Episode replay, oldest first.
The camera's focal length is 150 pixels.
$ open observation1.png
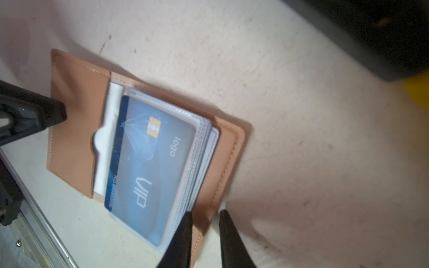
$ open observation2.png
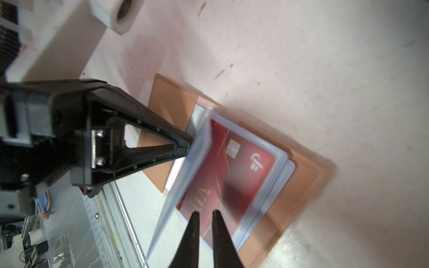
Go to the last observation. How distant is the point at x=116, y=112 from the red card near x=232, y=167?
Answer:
0.09 metres
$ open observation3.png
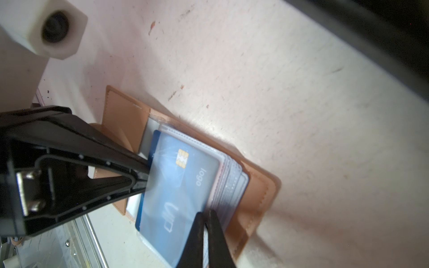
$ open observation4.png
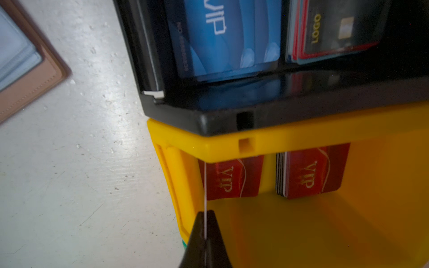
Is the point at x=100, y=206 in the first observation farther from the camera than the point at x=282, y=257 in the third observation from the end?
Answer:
yes
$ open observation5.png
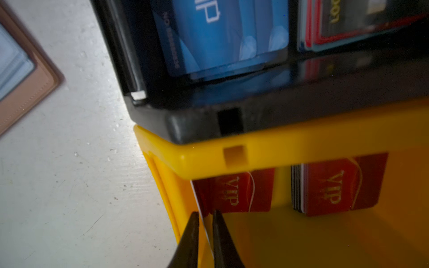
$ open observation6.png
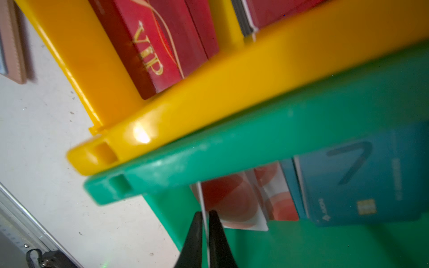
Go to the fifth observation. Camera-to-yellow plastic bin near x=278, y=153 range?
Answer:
0.04 metres
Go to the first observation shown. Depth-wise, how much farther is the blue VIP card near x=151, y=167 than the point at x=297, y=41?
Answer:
0.03 metres
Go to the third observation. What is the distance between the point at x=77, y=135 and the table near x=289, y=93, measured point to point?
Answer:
0.13 metres
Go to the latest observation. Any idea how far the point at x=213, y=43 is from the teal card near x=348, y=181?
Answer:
0.11 metres
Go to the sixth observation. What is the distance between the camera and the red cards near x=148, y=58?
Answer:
0.09 metres
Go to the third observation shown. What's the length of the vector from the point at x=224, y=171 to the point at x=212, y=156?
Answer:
0.01 metres
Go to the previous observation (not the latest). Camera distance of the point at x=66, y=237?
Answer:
0.18 metres
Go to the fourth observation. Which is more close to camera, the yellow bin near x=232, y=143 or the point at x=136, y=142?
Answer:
the yellow bin near x=232, y=143
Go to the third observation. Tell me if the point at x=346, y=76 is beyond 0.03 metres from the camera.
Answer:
yes
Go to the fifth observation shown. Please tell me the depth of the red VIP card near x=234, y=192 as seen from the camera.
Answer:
0.13 metres
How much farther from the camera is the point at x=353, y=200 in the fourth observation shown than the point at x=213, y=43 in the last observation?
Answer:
0.05 metres
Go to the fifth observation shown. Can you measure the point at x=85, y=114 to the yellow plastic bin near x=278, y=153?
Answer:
0.15 metres
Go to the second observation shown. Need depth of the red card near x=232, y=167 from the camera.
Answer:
0.11 metres
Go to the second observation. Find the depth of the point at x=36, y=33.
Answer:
0.08 metres
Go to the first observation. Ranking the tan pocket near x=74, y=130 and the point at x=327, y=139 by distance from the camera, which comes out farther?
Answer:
the tan pocket near x=74, y=130
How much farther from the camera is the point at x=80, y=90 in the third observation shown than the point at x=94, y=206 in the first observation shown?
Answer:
0.04 metres
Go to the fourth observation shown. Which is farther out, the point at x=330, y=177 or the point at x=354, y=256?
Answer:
the point at x=330, y=177
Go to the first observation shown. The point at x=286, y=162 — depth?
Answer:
0.08 metres
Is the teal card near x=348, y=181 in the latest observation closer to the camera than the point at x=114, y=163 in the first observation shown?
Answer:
yes
